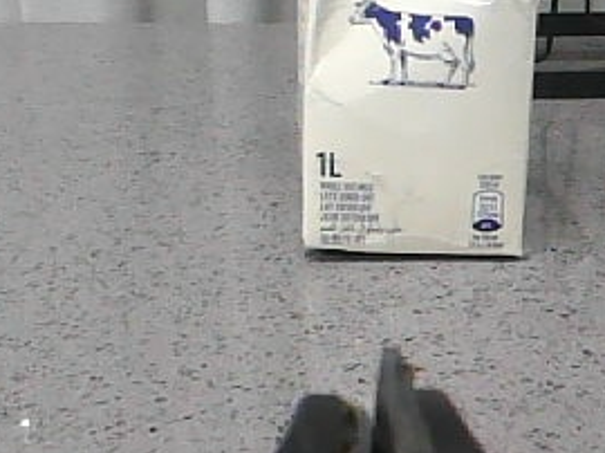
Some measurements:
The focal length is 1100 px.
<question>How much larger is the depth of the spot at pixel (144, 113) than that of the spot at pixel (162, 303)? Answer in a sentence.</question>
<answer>Along the depth axis, the spot at pixel (144, 113) lies beyond the spot at pixel (162, 303) by 18.7 cm.</answer>
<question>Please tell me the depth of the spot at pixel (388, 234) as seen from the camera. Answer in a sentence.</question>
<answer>In camera coordinates, the spot at pixel (388, 234) has a depth of 36.4 cm.</answer>
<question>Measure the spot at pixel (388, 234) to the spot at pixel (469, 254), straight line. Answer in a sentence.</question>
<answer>A straight line from the spot at pixel (388, 234) to the spot at pixel (469, 254) would be 2.8 cm long.</answer>
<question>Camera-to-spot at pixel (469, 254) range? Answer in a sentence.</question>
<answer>In this image, the depth of the spot at pixel (469, 254) is roughly 36.6 cm.</answer>
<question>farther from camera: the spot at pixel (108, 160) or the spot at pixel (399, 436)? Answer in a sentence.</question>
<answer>Of the spot at pixel (108, 160) and the spot at pixel (399, 436), the camera is farther from the spot at pixel (108, 160).</answer>
